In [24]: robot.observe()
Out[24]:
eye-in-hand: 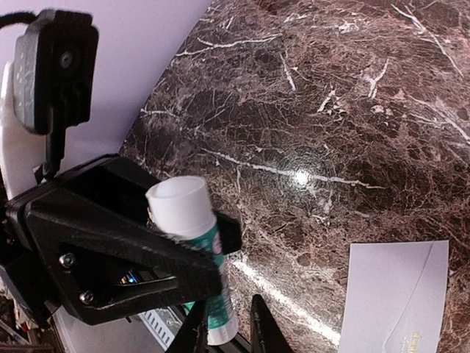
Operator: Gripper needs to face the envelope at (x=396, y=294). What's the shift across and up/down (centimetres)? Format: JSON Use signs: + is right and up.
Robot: {"right_cm": 16.9, "up_cm": -10.4}
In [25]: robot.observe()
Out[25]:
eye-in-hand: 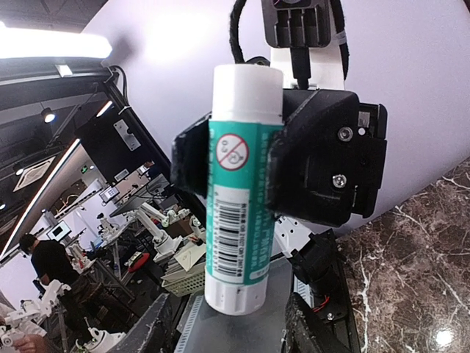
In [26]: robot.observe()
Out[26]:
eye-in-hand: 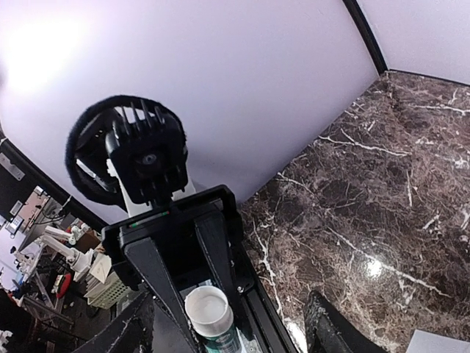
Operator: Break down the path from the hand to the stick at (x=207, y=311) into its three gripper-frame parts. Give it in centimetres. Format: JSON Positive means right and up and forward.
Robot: {"right_cm": -1.0, "up_cm": -1.7, "forward_cm": 0.8}
